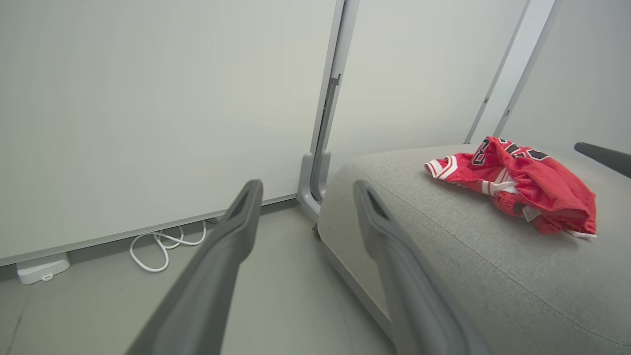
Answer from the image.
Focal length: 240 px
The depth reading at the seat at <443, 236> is 37.6 centimeters.
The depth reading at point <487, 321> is 30.8 centimeters.
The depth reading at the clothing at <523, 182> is 36.7 centimeters.
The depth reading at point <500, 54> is 118.8 centimeters.
